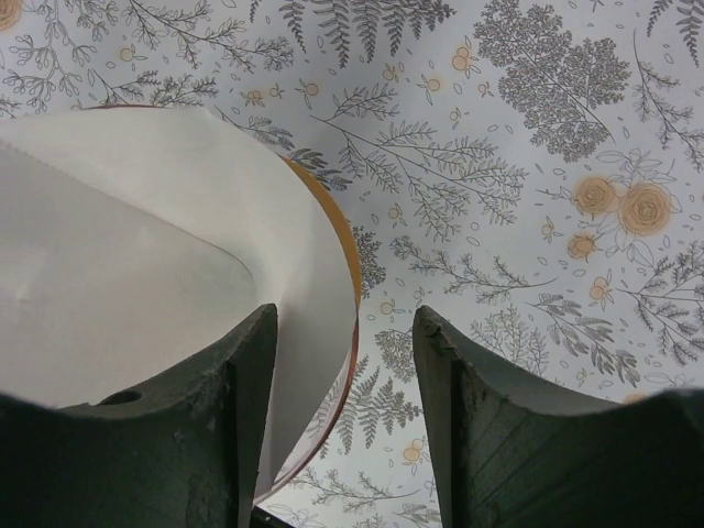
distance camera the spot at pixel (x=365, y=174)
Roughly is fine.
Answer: 13 inches
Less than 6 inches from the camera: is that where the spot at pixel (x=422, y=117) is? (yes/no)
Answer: no
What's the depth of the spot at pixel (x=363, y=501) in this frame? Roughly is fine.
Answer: 14 inches
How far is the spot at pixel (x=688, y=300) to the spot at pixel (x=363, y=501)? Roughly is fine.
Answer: 12 inches
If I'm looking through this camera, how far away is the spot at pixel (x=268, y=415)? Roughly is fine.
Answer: 5 inches
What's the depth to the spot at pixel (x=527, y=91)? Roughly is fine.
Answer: 12 inches
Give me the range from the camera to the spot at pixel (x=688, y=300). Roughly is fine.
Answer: 13 inches
